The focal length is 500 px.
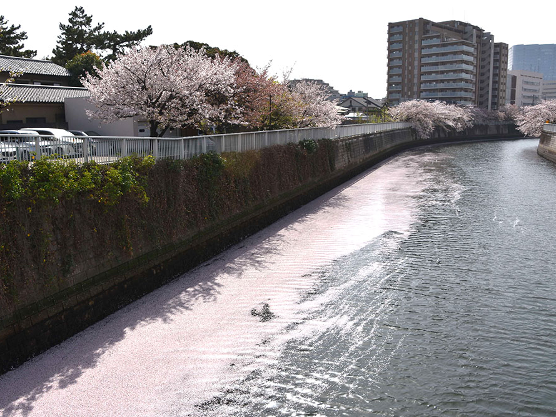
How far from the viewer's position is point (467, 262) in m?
16.9

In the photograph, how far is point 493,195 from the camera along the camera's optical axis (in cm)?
3030

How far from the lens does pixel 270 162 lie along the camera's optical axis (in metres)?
24.3

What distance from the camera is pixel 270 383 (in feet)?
31.1

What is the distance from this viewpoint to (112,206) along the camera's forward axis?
13.2 m

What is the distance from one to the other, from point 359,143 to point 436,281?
101 ft

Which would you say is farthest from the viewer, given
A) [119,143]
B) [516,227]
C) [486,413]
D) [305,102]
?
[305,102]

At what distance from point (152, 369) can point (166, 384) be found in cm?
69

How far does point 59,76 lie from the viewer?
1807 inches

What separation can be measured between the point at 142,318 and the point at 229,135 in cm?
1015

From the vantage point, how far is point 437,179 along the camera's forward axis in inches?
1508

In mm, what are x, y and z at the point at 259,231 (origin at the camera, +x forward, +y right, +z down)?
(21846, -797, 1012)

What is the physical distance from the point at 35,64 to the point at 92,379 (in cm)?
4253

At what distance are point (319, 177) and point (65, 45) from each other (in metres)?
43.7

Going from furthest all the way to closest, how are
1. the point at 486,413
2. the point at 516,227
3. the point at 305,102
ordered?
the point at 305,102, the point at 516,227, the point at 486,413

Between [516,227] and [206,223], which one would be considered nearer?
[206,223]

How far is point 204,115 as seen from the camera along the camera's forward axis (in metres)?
24.9

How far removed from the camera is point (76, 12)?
61.2 m

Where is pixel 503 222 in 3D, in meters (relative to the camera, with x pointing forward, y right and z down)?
(22.79, 10.18, 0.65)

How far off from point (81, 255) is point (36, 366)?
2848 mm

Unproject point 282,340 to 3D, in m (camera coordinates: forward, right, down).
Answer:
(11.23, 0.10, 2.97)

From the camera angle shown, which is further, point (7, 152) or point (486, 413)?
point (7, 152)
